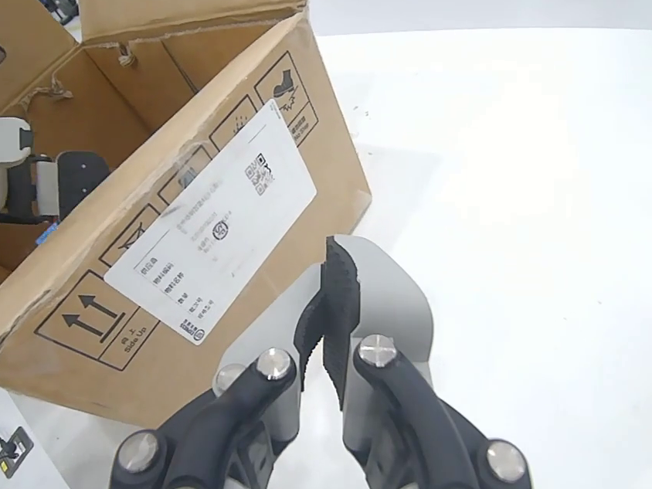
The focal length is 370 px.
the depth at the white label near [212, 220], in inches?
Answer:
around 7.7 in
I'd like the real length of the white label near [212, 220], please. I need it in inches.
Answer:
around 5.0 in
